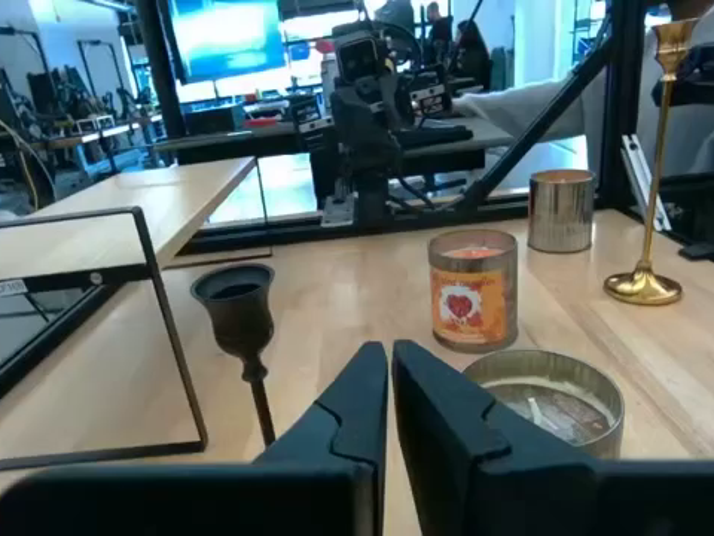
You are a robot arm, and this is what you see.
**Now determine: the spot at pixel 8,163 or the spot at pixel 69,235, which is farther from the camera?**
I'd go with the spot at pixel 8,163.

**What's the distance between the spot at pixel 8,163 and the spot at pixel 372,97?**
Roughly 459.8cm in a straight line.

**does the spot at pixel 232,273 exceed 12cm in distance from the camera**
Yes

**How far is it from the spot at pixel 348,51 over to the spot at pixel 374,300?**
That's roughly 29.1cm.

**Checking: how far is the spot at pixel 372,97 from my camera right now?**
It's roughly 56.8cm from the lens.

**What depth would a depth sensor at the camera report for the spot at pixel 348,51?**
Close to 56.4cm.

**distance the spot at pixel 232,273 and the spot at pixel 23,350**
It's about 42.3cm.

